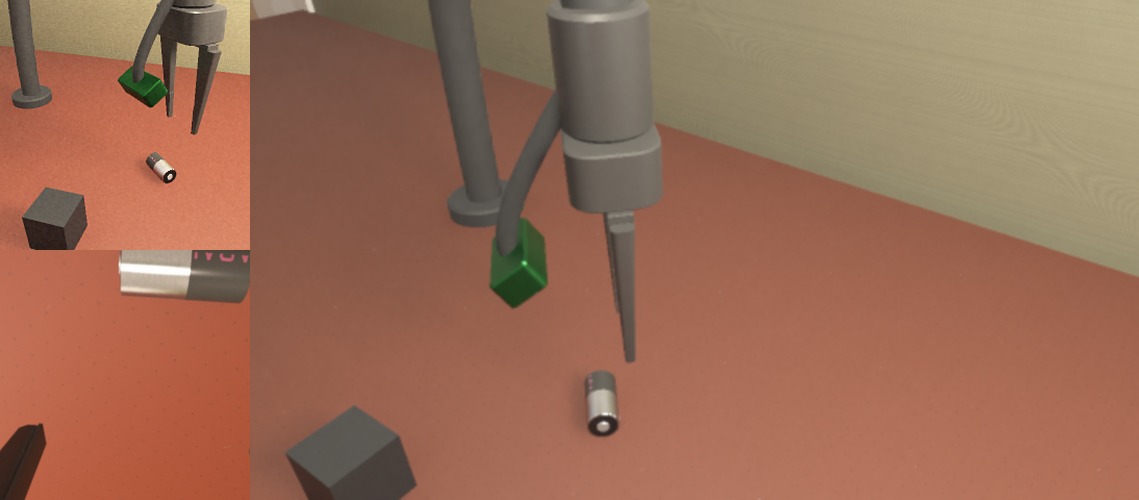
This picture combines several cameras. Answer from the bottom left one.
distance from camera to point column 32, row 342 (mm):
174
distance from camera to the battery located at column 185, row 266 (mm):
123
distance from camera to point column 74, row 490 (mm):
235
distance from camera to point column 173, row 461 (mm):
213
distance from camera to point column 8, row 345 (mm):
177
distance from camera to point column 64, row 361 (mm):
179
